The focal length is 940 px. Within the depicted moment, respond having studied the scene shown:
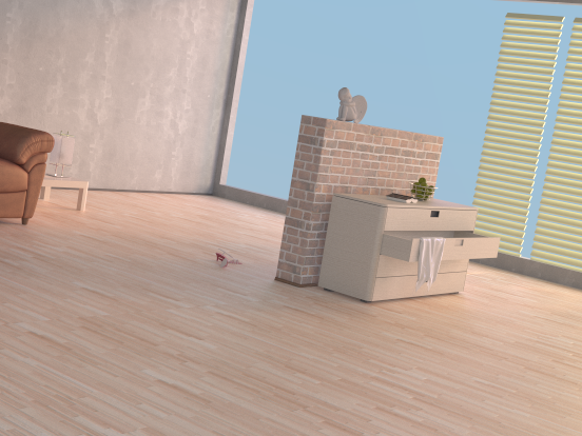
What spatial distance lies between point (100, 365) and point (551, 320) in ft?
11.2

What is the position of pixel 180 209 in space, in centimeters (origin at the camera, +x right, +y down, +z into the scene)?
(-102, -8, 871)

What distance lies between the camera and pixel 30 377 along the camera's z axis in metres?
3.37

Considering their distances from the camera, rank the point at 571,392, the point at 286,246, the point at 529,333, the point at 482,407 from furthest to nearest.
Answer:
the point at 286,246 > the point at 529,333 > the point at 571,392 > the point at 482,407

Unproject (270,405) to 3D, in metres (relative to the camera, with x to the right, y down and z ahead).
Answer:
(-0.07, 0.69, 3.45)

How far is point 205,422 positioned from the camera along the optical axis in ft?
10.4

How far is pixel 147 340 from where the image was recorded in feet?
13.4

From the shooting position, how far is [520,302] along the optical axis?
6.52 metres

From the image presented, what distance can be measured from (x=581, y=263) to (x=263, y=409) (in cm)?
495

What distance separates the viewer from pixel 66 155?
24.9ft

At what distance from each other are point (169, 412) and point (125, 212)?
4.86 metres

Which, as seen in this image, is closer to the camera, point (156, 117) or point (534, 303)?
point (534, 303)

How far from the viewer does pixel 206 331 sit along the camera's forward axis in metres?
4.39

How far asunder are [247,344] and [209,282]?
1309mm

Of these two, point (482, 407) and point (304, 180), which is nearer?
point (482, 407)

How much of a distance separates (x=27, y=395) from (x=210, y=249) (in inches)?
141

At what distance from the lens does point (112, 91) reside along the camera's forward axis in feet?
29.6

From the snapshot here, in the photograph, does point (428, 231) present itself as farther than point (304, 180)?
Yes

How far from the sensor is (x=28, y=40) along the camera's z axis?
8.22m

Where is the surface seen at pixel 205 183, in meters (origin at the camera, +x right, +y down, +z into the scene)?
(-0.93, -0.37, 10.21)

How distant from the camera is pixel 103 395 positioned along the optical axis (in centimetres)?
330

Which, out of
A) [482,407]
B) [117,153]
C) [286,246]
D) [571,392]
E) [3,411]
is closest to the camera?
[3,411]

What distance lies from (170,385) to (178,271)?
7.39ft
